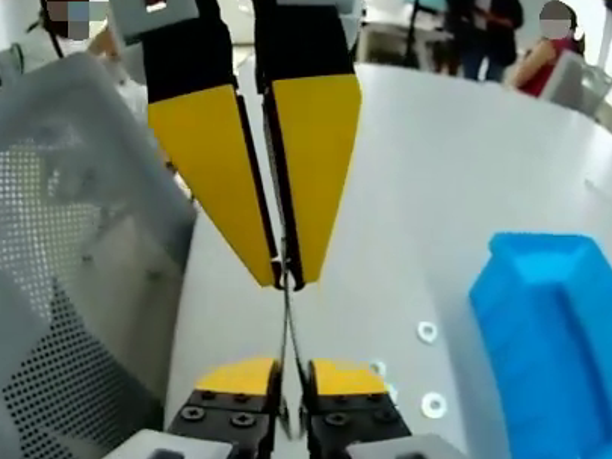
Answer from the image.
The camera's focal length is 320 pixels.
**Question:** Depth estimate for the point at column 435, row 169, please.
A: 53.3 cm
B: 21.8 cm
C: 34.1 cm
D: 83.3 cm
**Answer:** C

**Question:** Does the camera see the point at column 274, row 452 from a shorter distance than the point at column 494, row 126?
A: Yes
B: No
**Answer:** A

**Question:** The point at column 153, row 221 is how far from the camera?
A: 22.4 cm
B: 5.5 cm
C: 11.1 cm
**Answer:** A

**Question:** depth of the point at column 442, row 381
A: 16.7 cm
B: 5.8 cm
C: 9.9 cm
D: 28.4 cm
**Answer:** A

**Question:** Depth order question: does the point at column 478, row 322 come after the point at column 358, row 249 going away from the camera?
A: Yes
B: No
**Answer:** B

